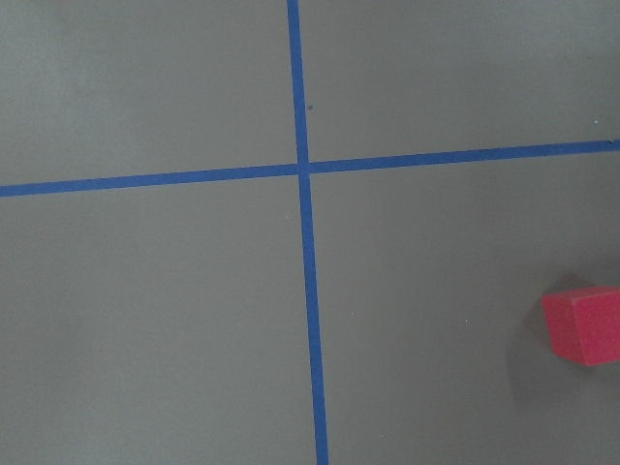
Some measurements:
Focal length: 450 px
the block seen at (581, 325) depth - 13.4 in.
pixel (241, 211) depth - 16.1 in.
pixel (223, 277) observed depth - 15.9 in.
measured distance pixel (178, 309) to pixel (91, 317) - 3.2 in.
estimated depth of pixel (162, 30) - 16.9 in.
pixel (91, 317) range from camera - 16.0 in.
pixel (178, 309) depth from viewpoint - 15.9 in.
